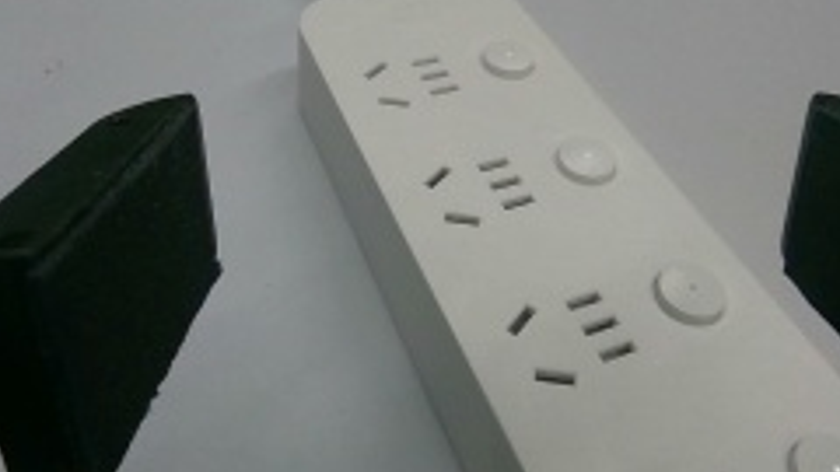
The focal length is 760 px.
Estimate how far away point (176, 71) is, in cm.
24.6
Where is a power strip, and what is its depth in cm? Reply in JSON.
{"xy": [680, 459], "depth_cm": 13.4}
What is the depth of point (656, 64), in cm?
27.0
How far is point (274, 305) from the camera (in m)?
0.185
